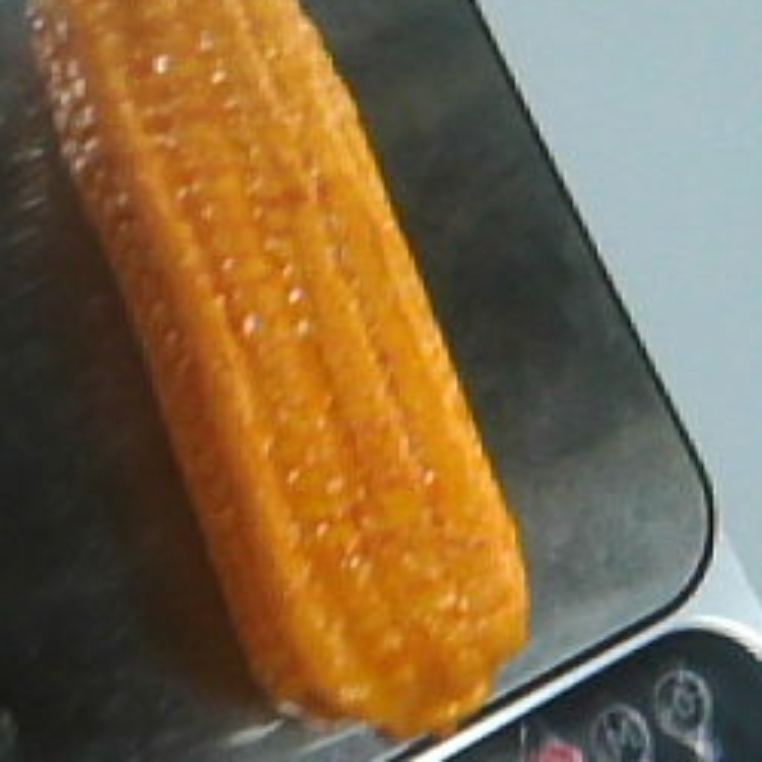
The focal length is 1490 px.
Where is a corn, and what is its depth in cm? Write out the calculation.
Pixel: (342, 489)
Edges: (141, 342), (404, 244)
Span in pixels = √((404 - 141)² + (342 - 244)²) = 281 px
Physical span ≈ 4.0 cm
Distance = focal length · physical span / span in pixels = 1490 · 4.0 / 281 = 21.2 cm
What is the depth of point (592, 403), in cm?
26.0
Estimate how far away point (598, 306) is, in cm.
26.5
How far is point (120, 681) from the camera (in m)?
0.223
